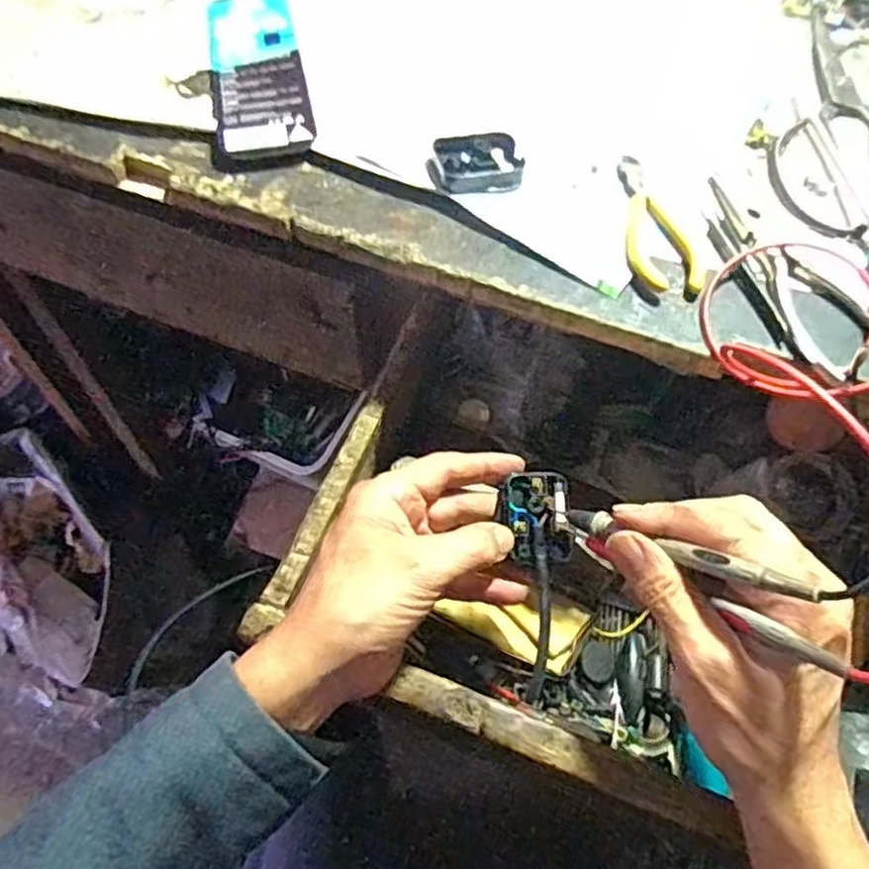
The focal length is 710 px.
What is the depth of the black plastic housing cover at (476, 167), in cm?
41.2
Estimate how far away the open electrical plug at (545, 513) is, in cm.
39.3
